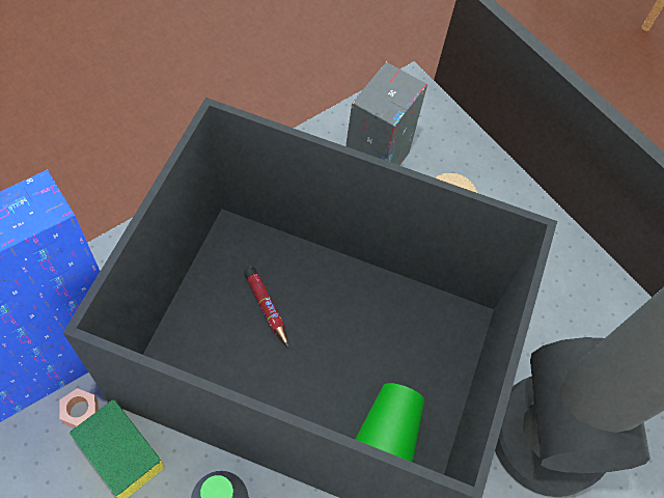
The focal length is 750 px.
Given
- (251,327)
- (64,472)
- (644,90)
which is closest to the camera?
(64,472)

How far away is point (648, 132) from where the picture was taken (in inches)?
90.47

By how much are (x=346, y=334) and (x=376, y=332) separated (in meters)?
0.038

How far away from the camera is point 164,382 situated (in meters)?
0.699

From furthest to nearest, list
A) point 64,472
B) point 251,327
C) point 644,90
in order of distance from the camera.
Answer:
point 644,90
point 251,327
point 64,472

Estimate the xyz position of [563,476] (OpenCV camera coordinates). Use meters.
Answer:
(0.259, 0.254, 0.838)

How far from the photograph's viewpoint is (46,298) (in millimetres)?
713

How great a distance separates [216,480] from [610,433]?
1.240 feet

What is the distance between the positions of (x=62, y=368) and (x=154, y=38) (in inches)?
67.30

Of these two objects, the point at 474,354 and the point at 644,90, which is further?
the point at 644,90

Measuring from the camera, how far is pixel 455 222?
2.733 ft

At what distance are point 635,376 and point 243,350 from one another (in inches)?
18.35

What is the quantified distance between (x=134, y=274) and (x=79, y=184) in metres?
1.397

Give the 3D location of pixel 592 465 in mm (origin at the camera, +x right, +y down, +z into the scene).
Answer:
(267, 221, 768)

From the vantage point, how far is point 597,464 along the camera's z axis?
2.504 feet

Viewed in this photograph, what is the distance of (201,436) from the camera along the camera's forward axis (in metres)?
0.840

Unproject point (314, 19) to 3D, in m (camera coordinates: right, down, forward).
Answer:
(-0.055, -0.743, 2.427)

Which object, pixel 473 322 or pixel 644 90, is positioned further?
pixel 644 90

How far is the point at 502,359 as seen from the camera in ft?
2.446

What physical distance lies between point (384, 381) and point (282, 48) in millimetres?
1665

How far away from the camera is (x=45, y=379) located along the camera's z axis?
2.759 feet

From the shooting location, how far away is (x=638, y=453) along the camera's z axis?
0.721 meters
